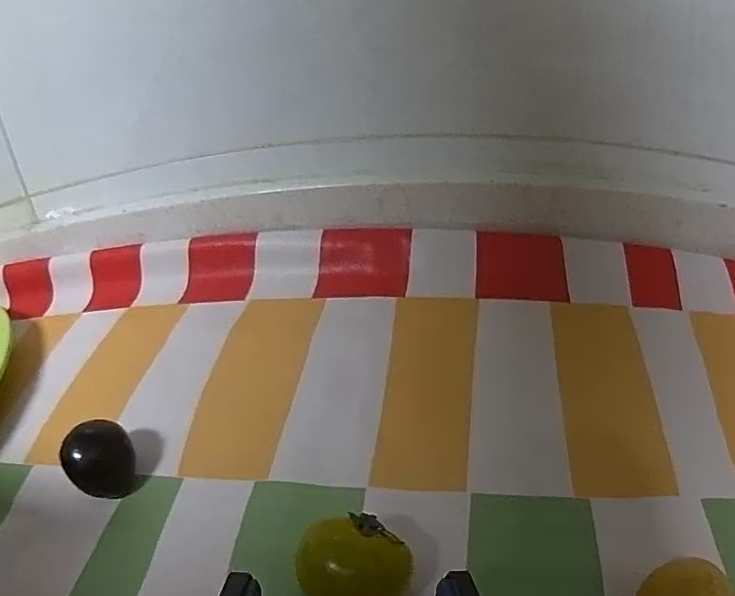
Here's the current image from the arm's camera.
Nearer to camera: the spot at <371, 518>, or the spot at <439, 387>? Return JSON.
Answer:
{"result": "spot at <371, 518>"}
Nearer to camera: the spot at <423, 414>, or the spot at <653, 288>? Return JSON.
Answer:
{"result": "spot at <423, 414>"}
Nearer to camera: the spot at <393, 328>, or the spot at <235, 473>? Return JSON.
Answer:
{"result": "spot at <235, 473>"}
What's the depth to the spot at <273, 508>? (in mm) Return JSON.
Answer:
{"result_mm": 160}
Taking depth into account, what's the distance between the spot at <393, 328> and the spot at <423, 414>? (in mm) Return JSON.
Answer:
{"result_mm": 54}
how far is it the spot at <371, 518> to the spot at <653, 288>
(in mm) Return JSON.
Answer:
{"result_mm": 188}
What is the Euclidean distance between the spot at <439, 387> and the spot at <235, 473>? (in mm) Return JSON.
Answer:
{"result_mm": 80}
